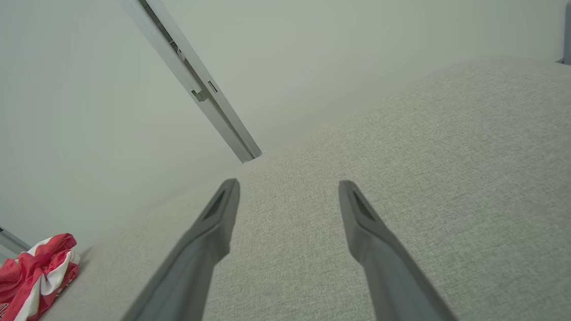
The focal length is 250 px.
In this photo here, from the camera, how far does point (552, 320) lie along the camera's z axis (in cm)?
12.8

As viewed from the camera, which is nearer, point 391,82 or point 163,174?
point 391,82

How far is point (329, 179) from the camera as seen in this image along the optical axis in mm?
303

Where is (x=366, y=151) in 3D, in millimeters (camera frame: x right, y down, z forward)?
(101, -11, 316)

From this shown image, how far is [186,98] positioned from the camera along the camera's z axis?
27.70 inches

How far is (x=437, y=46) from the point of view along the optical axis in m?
0.664

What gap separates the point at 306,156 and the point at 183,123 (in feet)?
1.649

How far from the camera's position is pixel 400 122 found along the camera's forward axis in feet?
1.090

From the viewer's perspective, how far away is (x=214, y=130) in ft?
2.479

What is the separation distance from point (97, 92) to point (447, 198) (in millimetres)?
838

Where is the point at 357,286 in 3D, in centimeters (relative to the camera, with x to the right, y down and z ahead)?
(5.6, 9.8, 19.3)

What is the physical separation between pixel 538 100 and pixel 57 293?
0.758m

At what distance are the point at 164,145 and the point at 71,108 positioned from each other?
27.3cm

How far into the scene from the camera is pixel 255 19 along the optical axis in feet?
2.025

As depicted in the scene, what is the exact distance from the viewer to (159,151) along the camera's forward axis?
77.9cm

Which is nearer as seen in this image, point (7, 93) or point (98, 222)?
point (7, 93)

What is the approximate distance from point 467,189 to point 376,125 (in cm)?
16.3

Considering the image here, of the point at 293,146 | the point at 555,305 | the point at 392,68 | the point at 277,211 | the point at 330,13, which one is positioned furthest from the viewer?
the point at 392,68

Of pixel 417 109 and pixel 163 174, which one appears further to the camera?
pixel 163 174

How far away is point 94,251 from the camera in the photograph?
504 mm

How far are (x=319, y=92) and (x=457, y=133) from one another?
0.481 m

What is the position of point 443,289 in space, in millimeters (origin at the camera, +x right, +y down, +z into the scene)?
(105, 86, 165)

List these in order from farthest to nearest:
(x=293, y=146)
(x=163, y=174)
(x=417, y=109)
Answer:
(x=163, y=174), (x=293, y=146), (x=417, y=109)
